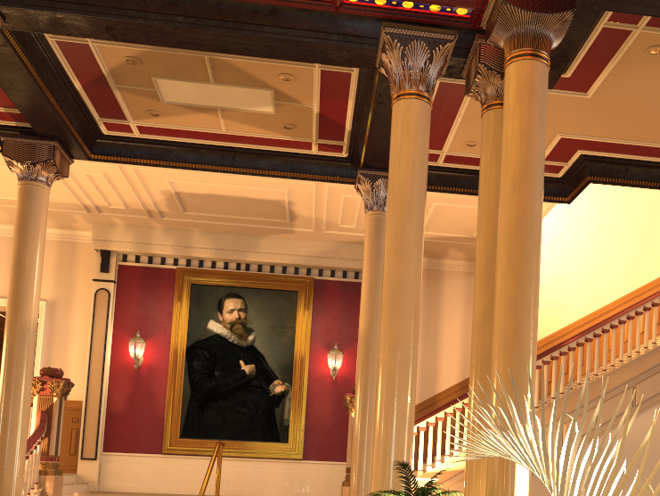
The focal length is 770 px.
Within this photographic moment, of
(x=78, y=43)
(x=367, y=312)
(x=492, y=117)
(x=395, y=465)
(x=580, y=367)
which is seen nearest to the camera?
(x=395, y=465)

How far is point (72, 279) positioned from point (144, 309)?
1490mm

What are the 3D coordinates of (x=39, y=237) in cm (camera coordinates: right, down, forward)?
(-352, -7, 1014)

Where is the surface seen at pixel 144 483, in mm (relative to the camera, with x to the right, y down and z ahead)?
(-3340, 4214, 13919)

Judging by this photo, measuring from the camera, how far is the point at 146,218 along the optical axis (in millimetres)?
14271

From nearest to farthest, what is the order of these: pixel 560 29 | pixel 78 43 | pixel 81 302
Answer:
pixel 560 29 → pixel 78 43 → pixel 81 302

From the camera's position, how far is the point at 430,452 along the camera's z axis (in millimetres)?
10753

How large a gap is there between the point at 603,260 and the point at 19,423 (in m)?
11.3

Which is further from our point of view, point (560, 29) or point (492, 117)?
point (492, 117)

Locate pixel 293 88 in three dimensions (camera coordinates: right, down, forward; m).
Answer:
(-0.41, -1.69, 9.19)

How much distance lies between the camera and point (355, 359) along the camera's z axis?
578 inches

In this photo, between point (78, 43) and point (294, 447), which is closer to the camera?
point (78, 43)

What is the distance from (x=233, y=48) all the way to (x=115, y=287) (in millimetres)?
8082

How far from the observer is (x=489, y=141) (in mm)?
7204

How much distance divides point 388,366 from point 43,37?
4.91 m

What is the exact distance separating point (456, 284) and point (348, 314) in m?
2.27

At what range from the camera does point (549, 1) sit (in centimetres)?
644

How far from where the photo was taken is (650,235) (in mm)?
15839

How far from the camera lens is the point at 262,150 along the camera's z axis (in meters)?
10.8

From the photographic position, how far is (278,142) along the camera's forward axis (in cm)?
1057

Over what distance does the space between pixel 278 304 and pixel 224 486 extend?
11.6 ft

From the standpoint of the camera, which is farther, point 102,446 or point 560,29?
point 102,446

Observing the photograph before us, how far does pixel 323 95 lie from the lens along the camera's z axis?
9277 mm
